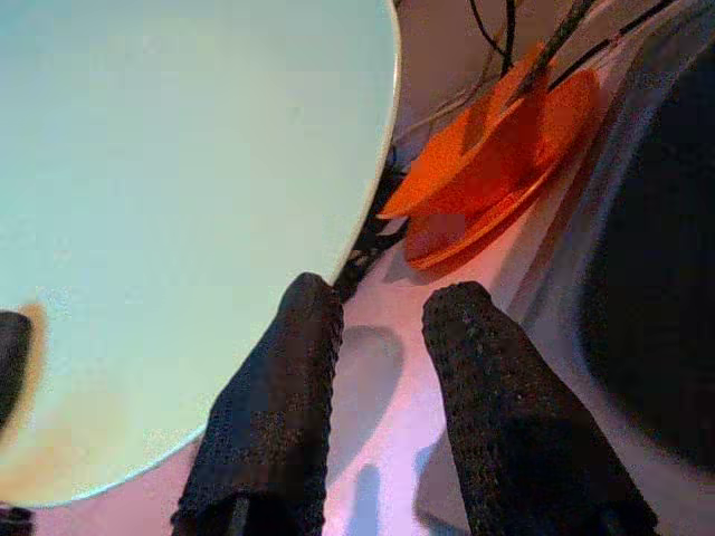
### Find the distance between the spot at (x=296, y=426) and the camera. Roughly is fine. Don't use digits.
Six centimetres.

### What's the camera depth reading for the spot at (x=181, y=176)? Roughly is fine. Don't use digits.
Seventeen centimetres.

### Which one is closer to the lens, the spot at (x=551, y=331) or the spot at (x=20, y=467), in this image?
The spot at (x=20, y=467).

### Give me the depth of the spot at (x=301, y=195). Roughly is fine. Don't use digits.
Fifteen centimetres.

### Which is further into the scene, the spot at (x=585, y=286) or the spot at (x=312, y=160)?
The spot at (x=585, y=286).

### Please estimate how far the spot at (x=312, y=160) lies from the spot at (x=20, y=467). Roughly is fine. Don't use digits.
Fourteen centimetres.

